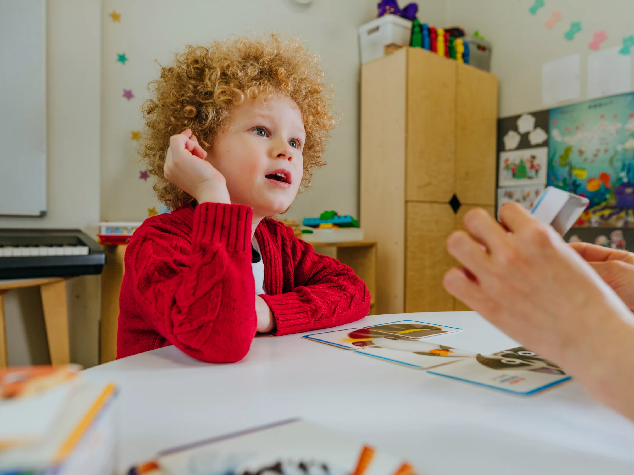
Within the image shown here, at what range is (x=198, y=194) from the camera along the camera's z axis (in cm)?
83

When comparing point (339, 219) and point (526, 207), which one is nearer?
point (339, 219)

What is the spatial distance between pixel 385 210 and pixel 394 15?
1.07 m

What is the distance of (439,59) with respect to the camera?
2686mm

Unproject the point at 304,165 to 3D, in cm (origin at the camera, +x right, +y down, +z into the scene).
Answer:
(-3, -20, 133)

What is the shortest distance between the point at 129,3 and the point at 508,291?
2.26 metres

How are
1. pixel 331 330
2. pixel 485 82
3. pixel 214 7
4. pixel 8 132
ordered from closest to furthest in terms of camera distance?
pixel 331 330, pixel 8 132, pixel 214 7, pixel 485 82

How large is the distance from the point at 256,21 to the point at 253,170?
6.20 feet

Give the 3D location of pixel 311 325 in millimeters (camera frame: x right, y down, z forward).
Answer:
(-10, 149, 827)

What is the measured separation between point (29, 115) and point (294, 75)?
4.13ft

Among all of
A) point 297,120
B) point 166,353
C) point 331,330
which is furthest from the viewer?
point 297,120

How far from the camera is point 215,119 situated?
1.03 m

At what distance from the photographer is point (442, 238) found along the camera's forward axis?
2.78 metres

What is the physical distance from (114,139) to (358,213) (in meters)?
1.44

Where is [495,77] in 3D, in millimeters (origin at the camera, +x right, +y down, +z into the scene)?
(1101, -985, 3004)

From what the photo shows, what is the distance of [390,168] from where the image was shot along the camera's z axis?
268 cm

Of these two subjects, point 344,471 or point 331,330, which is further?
point 331,330

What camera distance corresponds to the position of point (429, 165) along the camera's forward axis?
106 inches

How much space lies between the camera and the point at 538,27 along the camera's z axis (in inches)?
115

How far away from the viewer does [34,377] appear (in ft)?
0.93

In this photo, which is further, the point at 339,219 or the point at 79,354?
the point at 339,219

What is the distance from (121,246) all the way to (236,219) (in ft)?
4.02

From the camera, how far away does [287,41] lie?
1270 millimetres
